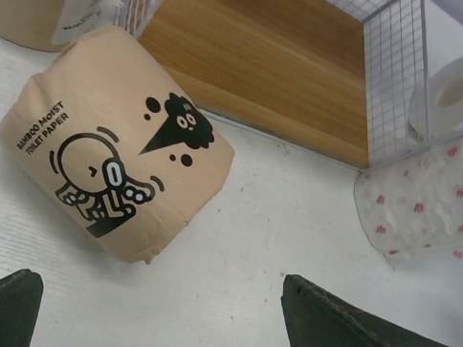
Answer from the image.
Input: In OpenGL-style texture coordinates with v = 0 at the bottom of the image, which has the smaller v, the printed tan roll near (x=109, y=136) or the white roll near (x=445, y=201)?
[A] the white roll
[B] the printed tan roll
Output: A
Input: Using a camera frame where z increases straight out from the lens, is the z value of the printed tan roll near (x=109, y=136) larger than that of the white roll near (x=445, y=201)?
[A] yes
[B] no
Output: B
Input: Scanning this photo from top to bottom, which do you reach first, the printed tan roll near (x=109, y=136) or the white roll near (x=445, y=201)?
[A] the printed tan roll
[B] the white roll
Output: A
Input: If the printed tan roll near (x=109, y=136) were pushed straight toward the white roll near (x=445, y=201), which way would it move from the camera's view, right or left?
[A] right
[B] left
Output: A
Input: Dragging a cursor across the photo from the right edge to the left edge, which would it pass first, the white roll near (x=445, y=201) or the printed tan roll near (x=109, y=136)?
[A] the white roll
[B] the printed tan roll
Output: A
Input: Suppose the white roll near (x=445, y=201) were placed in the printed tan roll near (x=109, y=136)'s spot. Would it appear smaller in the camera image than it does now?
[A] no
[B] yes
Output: A
